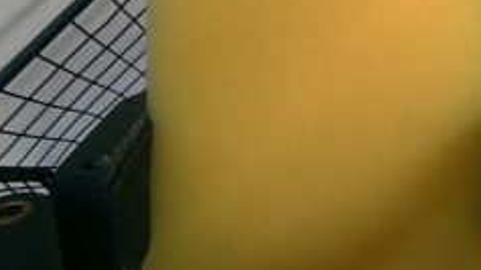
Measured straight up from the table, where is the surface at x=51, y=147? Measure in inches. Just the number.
0
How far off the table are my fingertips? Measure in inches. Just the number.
3
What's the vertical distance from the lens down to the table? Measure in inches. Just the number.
7
